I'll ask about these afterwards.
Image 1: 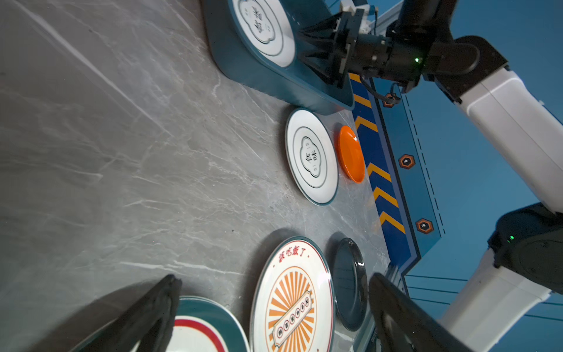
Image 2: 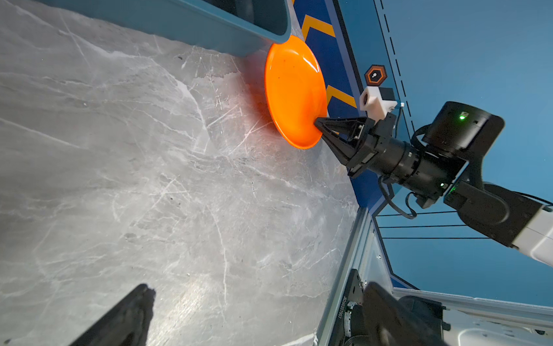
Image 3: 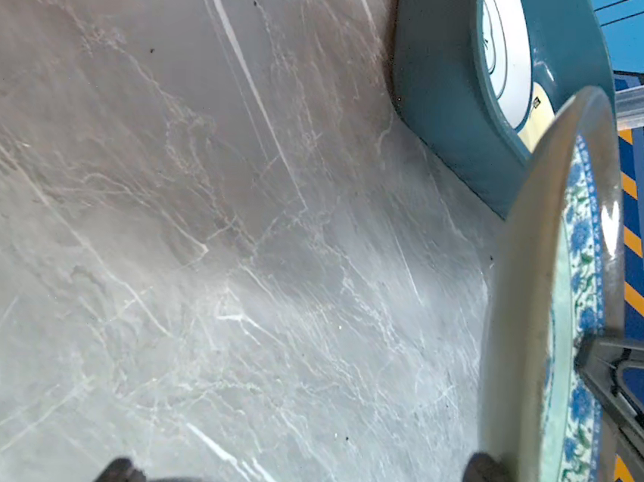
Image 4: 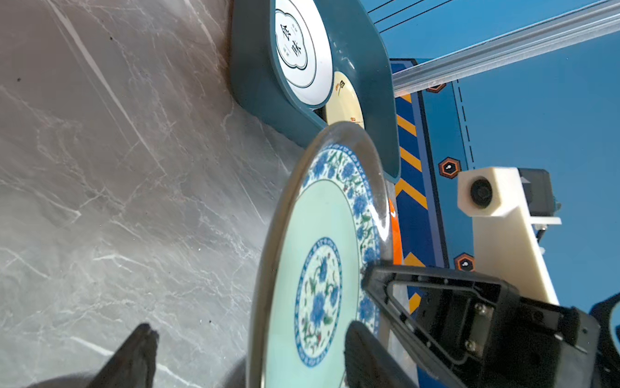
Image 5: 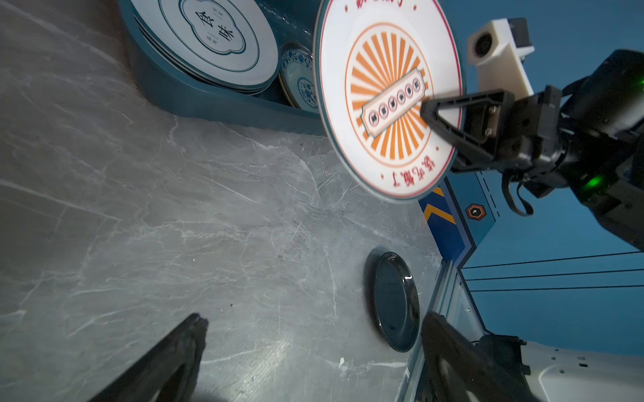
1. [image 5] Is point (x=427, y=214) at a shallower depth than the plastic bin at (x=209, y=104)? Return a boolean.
False
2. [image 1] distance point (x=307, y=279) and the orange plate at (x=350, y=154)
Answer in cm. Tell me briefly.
It's about 35.6 centimeters.
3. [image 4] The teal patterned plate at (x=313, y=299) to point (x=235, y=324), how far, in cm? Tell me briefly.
About 16.2 centimeters apart.
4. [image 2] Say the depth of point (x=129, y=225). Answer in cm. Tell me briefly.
It's roughly 16.1 centimeters from the lens.
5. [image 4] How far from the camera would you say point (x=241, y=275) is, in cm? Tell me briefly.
Maybe 29.2 centimeters.
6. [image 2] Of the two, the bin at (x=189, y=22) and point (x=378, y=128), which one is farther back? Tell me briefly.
I'd go with point (x=378, y=128).
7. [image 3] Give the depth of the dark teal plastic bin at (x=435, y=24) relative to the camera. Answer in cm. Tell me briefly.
I'd estimate 30.6 centimeters.
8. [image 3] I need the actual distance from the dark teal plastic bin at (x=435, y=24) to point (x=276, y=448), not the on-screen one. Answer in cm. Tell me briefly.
Roughly 24.1 centimeters in a straight line.
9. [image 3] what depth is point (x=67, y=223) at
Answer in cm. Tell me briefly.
I'd estimate 17.4 centimeters.
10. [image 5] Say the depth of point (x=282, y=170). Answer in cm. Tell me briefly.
The camera is 31.9 centimeters from point (x=282, y=170).
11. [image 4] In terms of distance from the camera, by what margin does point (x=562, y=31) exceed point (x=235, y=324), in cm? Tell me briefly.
Close to 39.2 centimeters.
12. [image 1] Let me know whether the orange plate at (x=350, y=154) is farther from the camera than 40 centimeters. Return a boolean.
True
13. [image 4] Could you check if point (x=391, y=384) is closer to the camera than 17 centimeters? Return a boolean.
True
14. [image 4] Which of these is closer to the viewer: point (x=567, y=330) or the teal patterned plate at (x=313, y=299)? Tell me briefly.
Pretty sure it's the teal patterned plate at (x=313, y=299).
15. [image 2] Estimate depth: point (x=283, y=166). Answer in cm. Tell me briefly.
Its depth is about 34.6 centimeters.
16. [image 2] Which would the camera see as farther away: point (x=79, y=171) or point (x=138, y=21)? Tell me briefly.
Looks like point (x=138, y=21).
